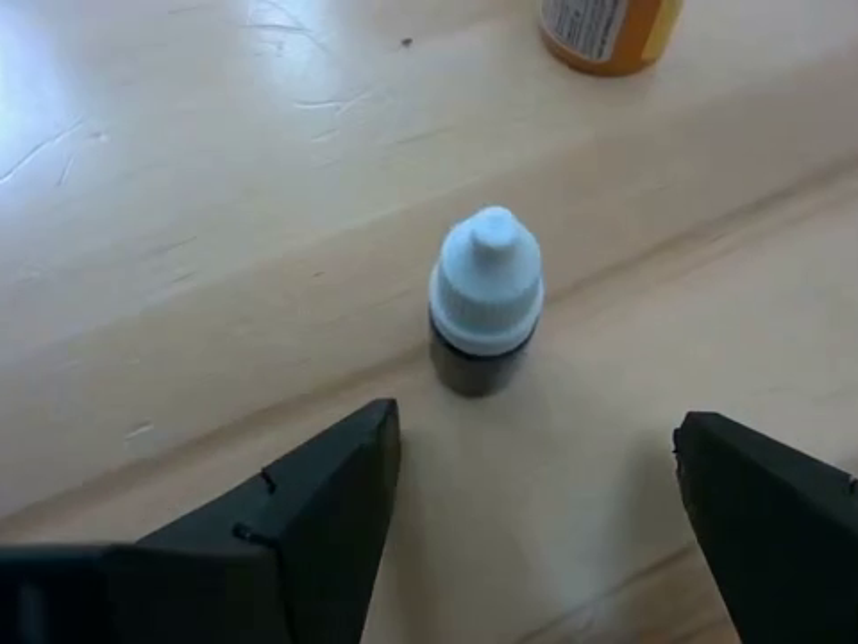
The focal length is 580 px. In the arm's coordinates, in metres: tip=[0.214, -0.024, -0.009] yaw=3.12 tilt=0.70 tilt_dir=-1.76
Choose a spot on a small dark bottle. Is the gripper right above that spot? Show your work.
Small dark bottle: at (483, 322)
Spot straight below the gripper: (539, 429)
Offset right in the image ~ -0.014 m
Offset up in the image ~ 0.010 m
Image right, in the arm's axes = (cos(yaw), sin(yaw)) = (cos(3.12), sin(3.12)) = (-1.000, 0.022)
Image up, in the arm's axes = (-sin(yaw), cos(yaw)) = (-0.022, -1.000)
Move = offset right * image right + offset up * image up = -0.014 * (-1.000, 0.022) + 0.010 * (-0.022, -1.000) = (0.014, -0.010) m
Goal = tip + move = (0.214, -0.024) + (0.014, -0.010) = (0.228, -0.034) m
Length of the move = sqrt(0.014**2 + (-0.010)**2) = 0.017 m
Lined up (within 0.02 m)? 0.017 < 0.02, so yes
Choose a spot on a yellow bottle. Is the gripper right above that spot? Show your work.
Yellow bottle: at (614, 29)
Spot straight below the gripper: (539, 429)
Offset right in the image ~ 0.018 m
Offset up in the image ~ 0.090 m
Image right, in the arm's axes = (cos(yaw), sin(yaw)) = (cos(3.12), sin(3.12)) = (-1.000, 0.022)
Image up, in the arm's axes = (-sin(yaw), cos(yaw)) = (-0.022, -1.000)
Move = offset right * image right + offset up * image up = 0.018 * (-1.000, 0.022) + 0.090 * (-0.022, -1.000) = (-0.020, -0.090) m
Goal = tip + move = (0.214, -0.024) + (-0.020, -0.090) = (0.194, -0.114) m
Length of the move = sqrt((-0.020)**2 + (-0.090)**2) = 0.092 m
Lined up (within 0.02 m)? 0.092 >= 0.02, so no
